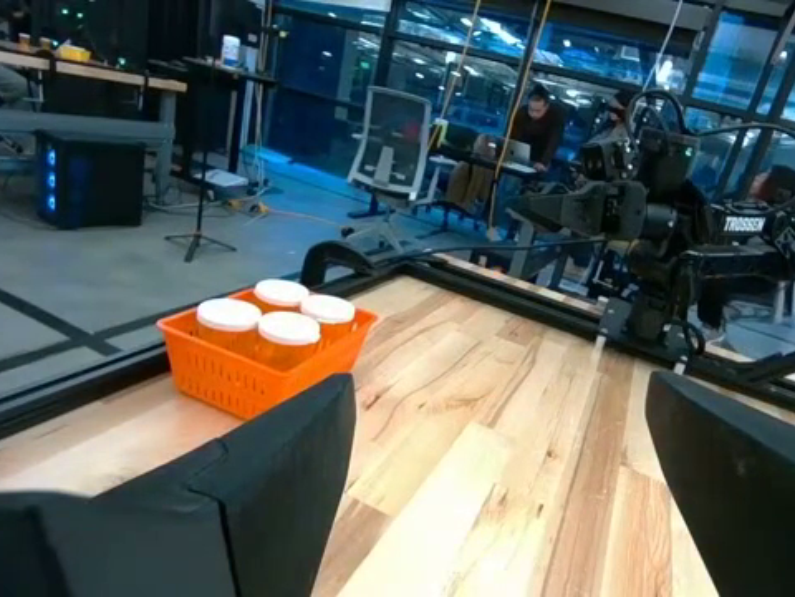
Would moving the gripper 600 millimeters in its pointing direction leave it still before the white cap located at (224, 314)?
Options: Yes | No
No
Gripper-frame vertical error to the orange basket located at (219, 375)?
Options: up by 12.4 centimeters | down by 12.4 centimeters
down by 12.4 centimeters
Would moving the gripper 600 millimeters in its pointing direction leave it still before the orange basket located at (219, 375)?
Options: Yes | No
No
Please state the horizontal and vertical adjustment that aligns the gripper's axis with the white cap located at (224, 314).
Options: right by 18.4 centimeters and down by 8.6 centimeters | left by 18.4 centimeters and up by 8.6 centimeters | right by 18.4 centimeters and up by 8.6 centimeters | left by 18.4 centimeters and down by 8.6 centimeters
left by 18.4 centimeters and down by 8.6 centimeters
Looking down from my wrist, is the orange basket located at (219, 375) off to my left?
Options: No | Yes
Yes
